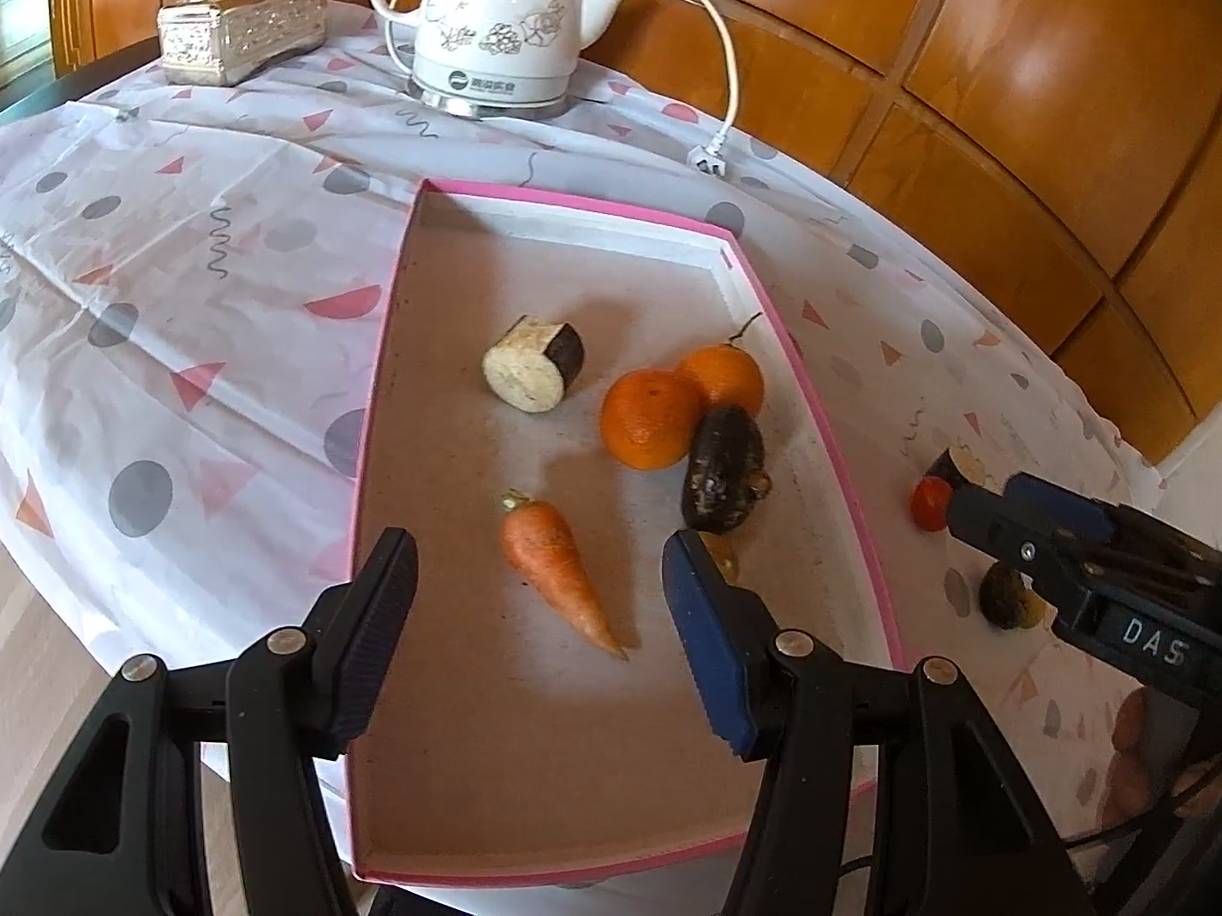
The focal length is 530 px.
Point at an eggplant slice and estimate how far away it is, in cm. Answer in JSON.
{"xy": [534, 365], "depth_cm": 19.2}
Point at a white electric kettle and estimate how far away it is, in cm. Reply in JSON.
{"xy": [500, 35], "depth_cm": 33.8}
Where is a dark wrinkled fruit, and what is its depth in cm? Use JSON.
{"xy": [724, 467], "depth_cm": 17.1}
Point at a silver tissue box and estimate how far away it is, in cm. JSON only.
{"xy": [243, 26], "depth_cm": 35.2}
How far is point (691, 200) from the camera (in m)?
0.341
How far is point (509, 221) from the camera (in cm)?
27.8
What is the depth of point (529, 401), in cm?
20.4
